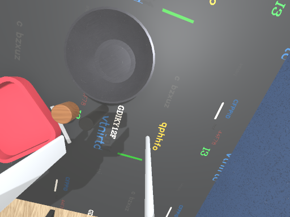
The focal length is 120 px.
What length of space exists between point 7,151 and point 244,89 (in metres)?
0.495

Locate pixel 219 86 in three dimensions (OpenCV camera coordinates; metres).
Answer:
(0.141, -0.042, 0.233)

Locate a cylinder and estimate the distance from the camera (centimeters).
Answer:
(93, 117), 17.2 centimeters

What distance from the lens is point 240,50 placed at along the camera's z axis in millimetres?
218

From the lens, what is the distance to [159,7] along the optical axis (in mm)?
200

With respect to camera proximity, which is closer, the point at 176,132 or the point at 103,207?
the point at 176,132

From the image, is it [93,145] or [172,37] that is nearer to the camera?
[172,37]

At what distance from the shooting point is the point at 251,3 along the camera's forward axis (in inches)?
7.89

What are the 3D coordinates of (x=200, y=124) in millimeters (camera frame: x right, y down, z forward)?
(113, 33, 252)

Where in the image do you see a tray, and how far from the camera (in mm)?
[23,120], 242 mm

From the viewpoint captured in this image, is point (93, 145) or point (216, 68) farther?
point (93, 145)

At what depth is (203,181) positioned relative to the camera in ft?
0.948

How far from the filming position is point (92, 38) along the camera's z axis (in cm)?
19.9

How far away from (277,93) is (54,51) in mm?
448

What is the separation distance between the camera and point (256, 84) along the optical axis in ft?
0.766

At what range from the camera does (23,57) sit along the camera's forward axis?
216 mm

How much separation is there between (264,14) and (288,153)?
0.794ft

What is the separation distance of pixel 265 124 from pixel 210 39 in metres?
0.220

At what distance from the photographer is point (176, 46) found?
21.5 cm
